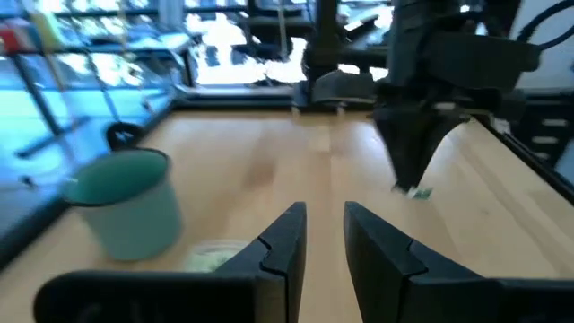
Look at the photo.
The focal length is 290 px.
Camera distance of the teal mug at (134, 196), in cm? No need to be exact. Its depth is about 29 centimeters.
